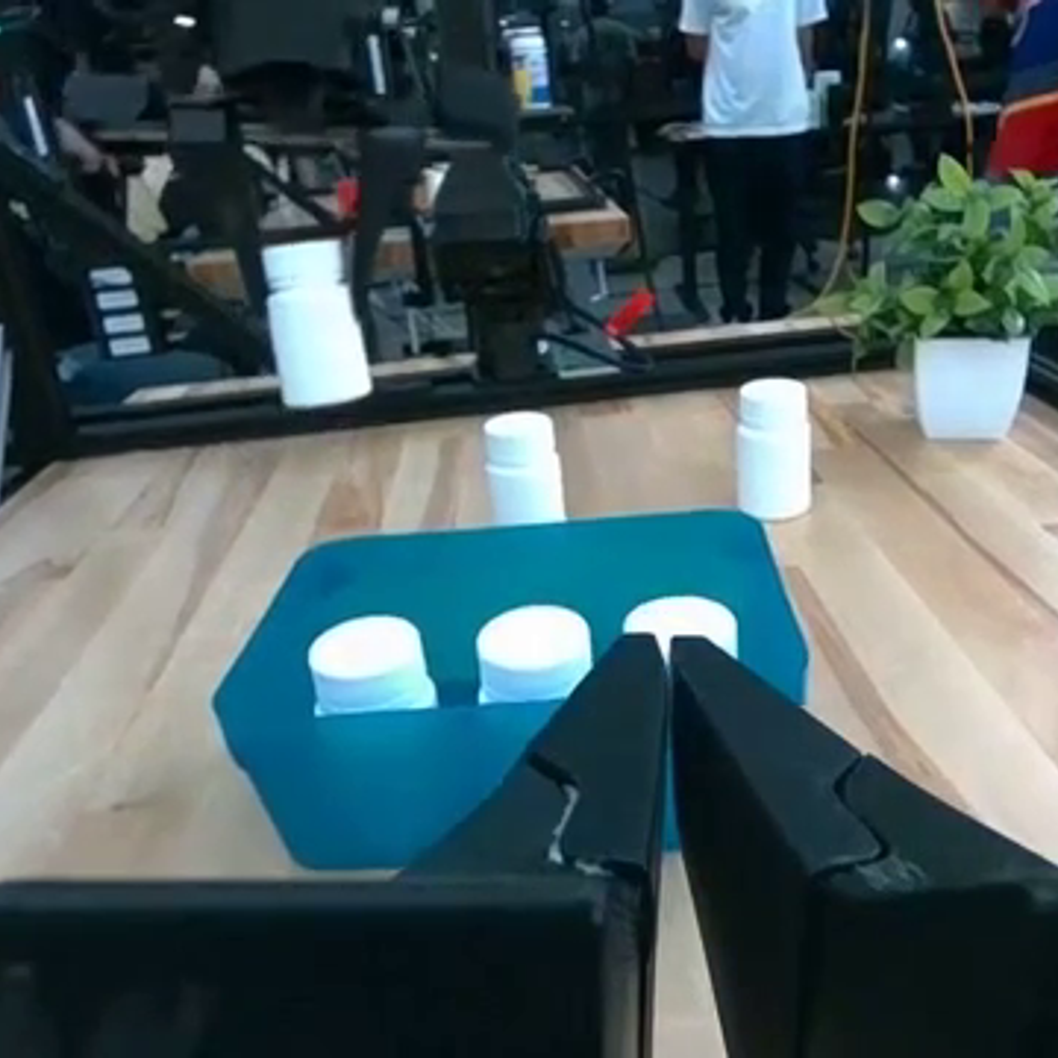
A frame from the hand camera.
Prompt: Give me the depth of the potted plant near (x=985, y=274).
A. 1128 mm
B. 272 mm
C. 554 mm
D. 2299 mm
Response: C. 554 mm

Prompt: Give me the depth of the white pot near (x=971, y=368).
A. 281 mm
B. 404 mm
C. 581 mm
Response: C. 581 mm

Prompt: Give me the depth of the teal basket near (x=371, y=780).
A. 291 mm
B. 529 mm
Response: A. 291 mm

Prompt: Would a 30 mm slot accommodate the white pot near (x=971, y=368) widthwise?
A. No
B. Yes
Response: A. No

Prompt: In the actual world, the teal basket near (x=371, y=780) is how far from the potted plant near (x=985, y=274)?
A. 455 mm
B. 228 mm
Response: A. 455 mm

